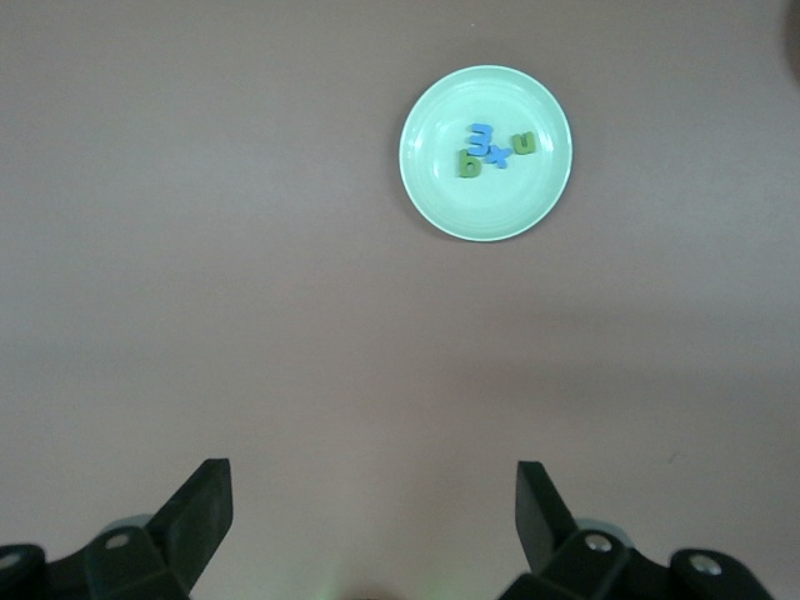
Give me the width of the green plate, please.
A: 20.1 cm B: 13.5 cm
A
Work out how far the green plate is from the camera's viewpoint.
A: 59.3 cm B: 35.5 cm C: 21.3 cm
A
